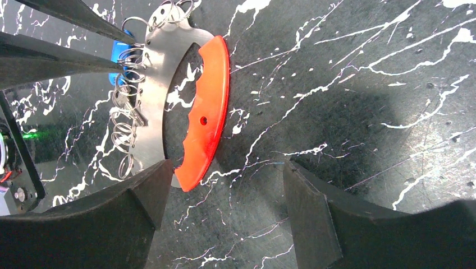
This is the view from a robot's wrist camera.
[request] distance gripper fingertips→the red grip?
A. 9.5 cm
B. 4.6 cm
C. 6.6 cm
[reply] B.
